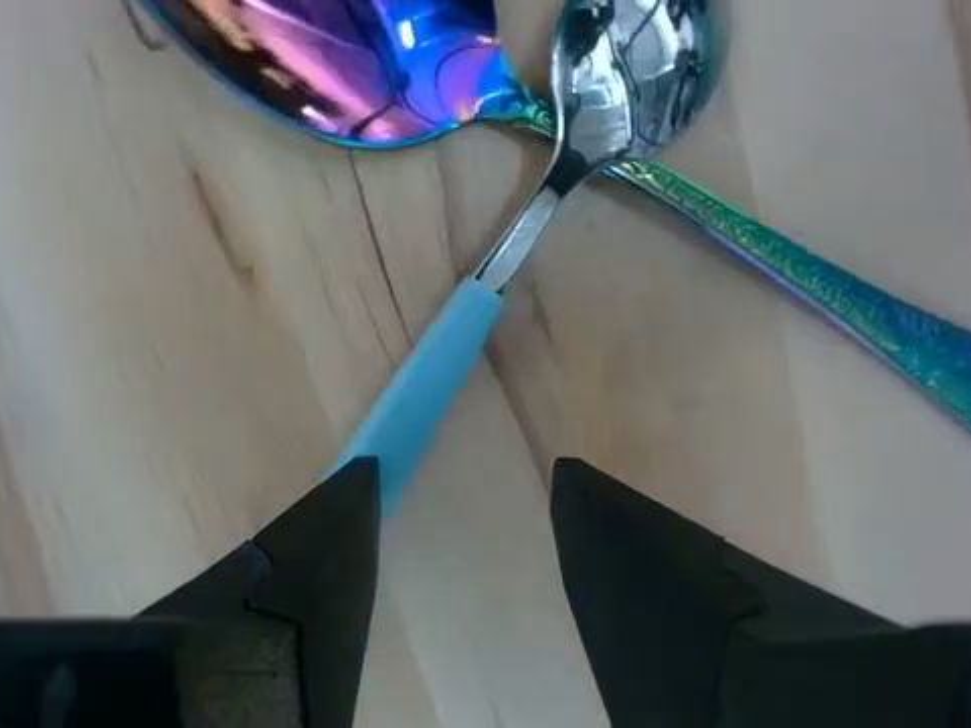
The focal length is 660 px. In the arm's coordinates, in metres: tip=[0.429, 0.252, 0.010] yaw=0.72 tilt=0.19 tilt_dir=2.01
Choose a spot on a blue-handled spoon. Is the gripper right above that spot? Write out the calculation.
Blue-handled spoon: pixel (423, 375)
Where the gripper would land: (460, 463)
Gap right in the picture ≈ -0.006 m
Gap up in the picture ≈ 0.017 m
Picture right, in the arm's axes = (cos(yaw), sin(yaw)) = (cos(0.72), sin(0.72)) = (0.752, 0.659)
Picture up, in the arm's axes = (-sin(yaw), cos(yaw)) = (-0.659, 0.752)
Move = gap right × picture right + gap up × picture up = -0.006 × (0.752, 0.659) + 0.017 × (-0.659, 0.752) = (-0.016, 0.009) m
New position = tip + move = (0.429, 0.252) + (-0.016, 0.009) = (0.413, 0.261) m
Distance to move = √((-0.016)² + 0.009²) = 0.018 m
Lined up (within 0.02 m)? 0.018 < 0.02, so yes
